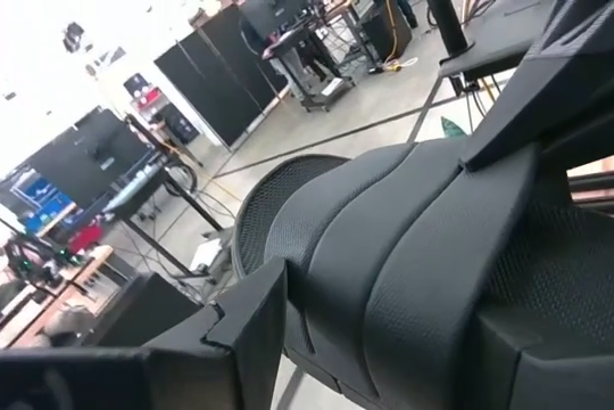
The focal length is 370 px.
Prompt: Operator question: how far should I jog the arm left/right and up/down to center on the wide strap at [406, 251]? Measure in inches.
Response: 0.4 right, then 0.6 up

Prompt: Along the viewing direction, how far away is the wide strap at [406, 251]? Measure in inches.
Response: 3.4

